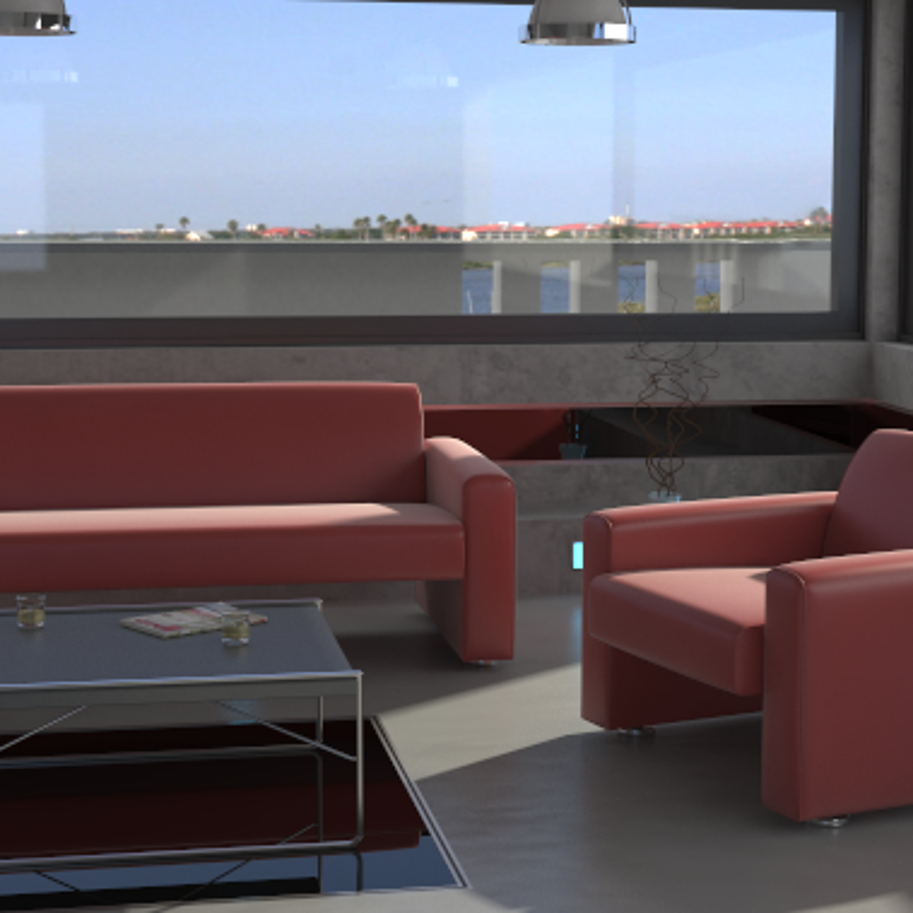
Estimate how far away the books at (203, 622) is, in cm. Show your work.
Opposite edges: (124, 626), (261, 615)
Real size ≈ 37.3 cm
Size in pixels = √((261 − 124)² + (626 − 615)²) = 137 px
Focal length ≈ 2140 px
Depth = focal length × real size / size in pixels = 2140 × 37.3 / 137 = 582.6 cm
